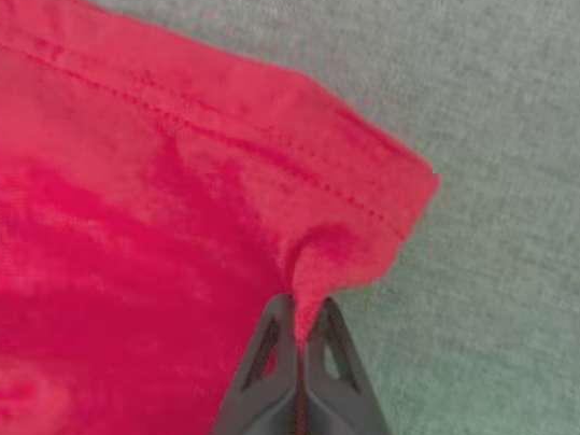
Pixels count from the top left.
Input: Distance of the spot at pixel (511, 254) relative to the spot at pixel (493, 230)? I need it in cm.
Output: Around 0.7 cm
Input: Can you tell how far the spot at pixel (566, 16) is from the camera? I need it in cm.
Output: Around 13.9 cm
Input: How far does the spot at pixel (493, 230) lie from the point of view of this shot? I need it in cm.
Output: Around 13.3 cm
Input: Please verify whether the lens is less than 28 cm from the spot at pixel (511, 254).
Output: Yes
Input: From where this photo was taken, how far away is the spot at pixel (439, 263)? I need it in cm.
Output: Around 13.3 cm
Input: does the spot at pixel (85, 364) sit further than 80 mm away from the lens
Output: Yes
